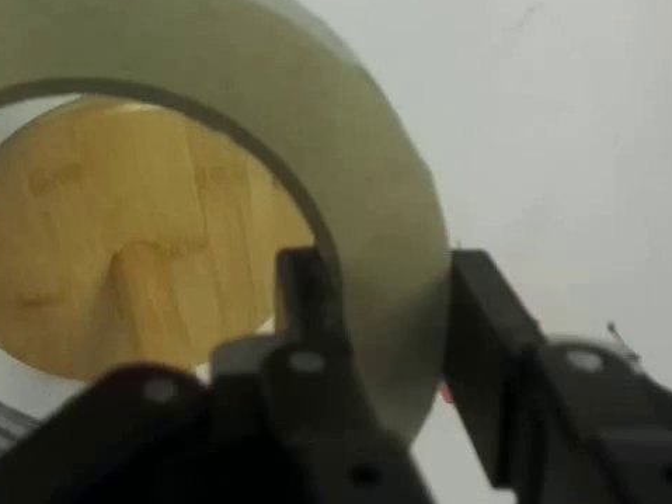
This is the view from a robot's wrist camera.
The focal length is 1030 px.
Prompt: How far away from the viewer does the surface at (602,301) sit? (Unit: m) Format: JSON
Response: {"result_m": 0.597}

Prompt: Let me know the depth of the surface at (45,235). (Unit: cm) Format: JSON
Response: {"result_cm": 42.9}

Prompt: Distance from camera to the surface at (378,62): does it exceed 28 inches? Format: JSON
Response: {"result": false}

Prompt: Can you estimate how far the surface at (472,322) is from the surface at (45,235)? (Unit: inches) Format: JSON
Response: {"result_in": 12.2}

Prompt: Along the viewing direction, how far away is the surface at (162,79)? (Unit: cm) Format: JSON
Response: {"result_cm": 14.4}

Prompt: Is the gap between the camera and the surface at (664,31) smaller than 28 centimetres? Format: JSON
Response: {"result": false}

